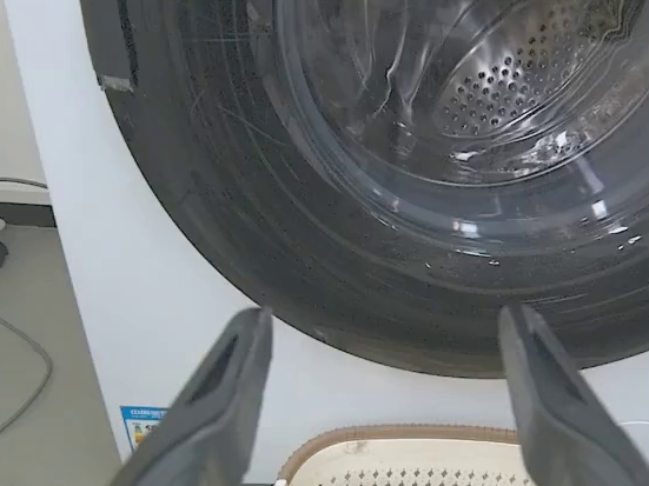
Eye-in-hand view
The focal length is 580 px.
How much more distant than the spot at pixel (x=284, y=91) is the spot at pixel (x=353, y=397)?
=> Something like 12.3 cm.
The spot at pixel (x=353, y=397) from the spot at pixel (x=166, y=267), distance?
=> Around 19.0 cm, point to point.
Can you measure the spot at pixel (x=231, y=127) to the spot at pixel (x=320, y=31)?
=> Looks like 8.4 cm.
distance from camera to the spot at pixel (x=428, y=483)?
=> Close to 49.8 cm.
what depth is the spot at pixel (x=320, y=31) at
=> I'd estimate 37.1 cm.
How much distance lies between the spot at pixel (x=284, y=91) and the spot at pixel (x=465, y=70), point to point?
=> Close to 12.8 cm.
